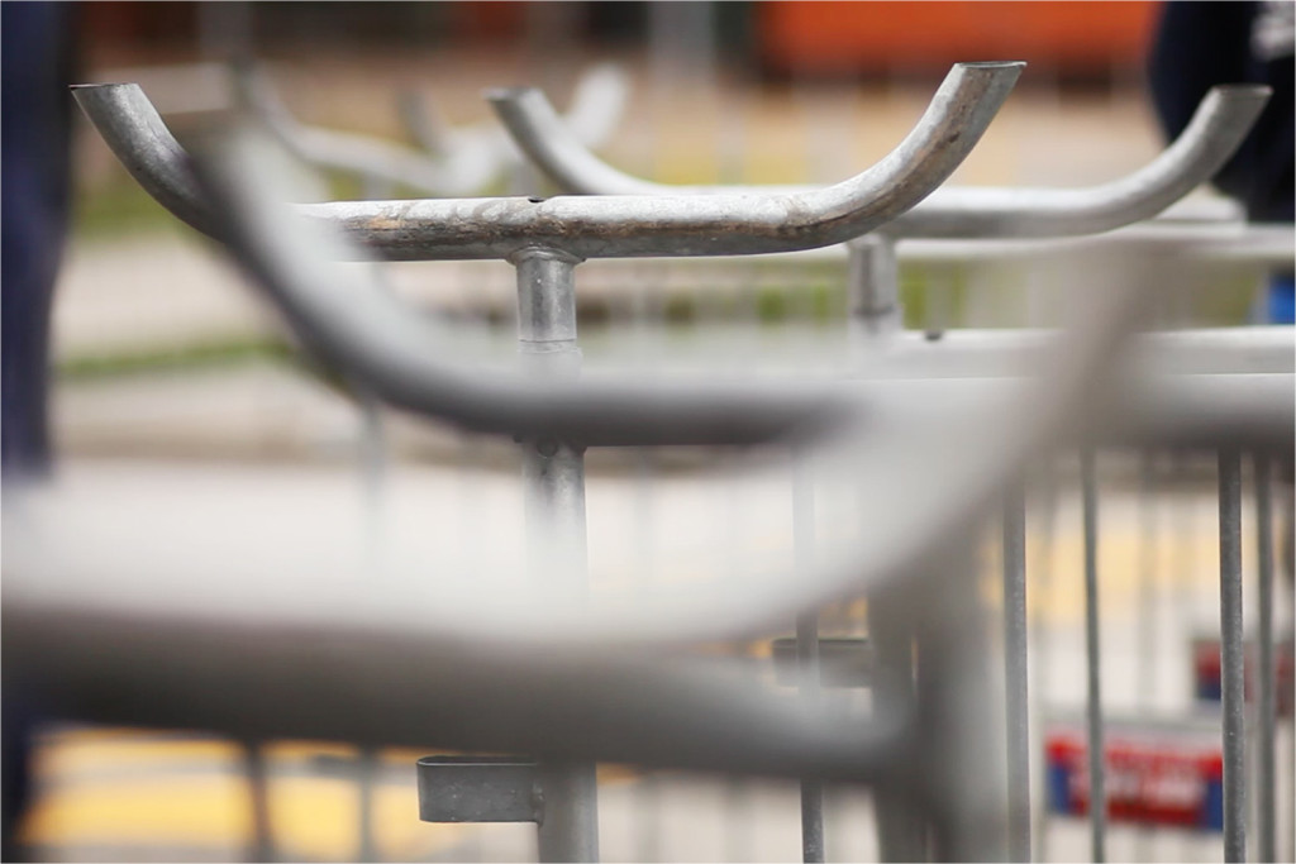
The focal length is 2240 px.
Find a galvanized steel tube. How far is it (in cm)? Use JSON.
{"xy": [942, 208], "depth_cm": 169.7}
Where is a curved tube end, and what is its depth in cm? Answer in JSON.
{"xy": [144, 148], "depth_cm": 124.5}
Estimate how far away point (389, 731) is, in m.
0.969
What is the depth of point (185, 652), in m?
0.960
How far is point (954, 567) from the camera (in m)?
1.000
